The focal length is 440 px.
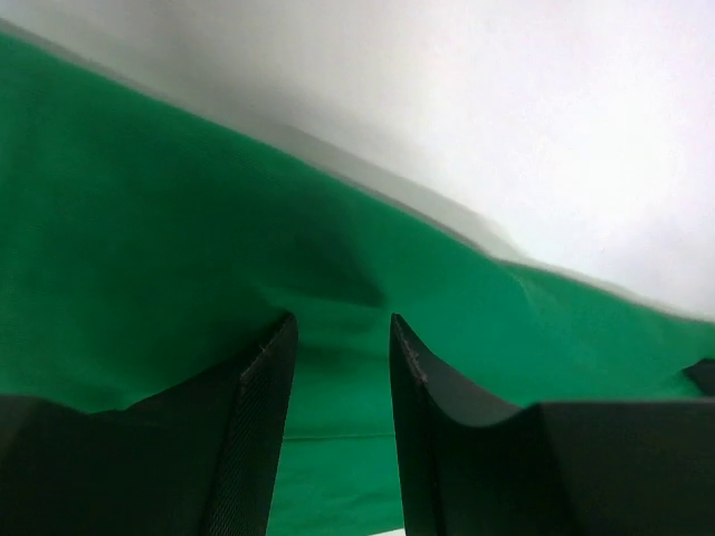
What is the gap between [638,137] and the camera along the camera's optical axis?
7.12 inches

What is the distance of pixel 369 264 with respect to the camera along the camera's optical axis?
0.499 ft

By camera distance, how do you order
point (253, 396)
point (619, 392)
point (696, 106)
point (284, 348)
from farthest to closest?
point (619, 392) > point (696, 106) > point (284, 348) > point (253, 396)

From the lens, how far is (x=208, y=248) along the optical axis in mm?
126

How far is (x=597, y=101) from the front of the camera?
0.518 feet

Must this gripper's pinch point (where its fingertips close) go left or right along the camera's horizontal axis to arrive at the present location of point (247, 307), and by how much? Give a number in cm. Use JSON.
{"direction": "left", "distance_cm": 2.9}

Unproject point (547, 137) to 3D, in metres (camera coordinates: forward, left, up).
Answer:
(0.157, -0.069, 0.048)

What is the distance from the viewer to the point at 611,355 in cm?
27.9

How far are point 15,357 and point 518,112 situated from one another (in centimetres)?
16.8

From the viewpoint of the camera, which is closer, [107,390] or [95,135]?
[95,135]

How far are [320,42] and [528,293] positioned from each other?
148 millimetres

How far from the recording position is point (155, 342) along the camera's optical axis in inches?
5.21

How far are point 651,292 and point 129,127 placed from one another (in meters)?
0.299

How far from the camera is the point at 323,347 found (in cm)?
16.5

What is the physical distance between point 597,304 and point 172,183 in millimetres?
227

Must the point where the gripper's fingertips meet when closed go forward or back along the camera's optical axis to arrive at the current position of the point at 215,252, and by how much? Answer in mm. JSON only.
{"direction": "back", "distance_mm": 21}

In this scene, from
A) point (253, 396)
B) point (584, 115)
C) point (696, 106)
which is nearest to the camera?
point (253, 396)

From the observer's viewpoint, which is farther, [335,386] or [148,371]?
[335,386]

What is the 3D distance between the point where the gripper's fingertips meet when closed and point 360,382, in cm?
4.7

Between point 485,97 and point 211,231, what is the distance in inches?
3.64

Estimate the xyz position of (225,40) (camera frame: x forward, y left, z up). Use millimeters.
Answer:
(96, 29, 51)

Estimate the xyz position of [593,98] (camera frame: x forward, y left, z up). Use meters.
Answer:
(0.157, -0.086, 0.062)

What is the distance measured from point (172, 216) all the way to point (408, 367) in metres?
0.074

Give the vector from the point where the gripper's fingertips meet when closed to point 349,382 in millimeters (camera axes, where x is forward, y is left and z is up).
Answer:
(32, -3, -30)

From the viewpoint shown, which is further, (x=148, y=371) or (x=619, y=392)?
(x=619, y=392)

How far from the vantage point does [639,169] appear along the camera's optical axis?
0.636 ft

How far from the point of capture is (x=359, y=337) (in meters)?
0.170
